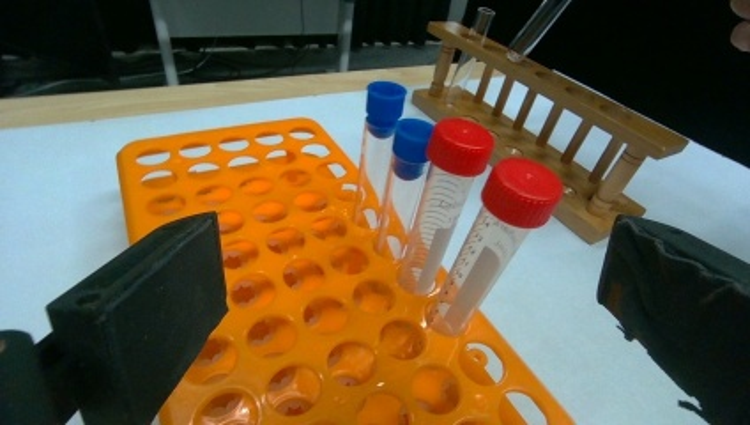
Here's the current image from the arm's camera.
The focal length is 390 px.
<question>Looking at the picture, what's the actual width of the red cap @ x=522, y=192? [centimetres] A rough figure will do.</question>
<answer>about 2 centimeters</answer>
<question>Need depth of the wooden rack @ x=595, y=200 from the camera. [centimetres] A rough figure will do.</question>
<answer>about 29 centimeters</answer>
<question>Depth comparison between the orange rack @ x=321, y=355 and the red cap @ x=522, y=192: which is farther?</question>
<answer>the orange rack</answer>
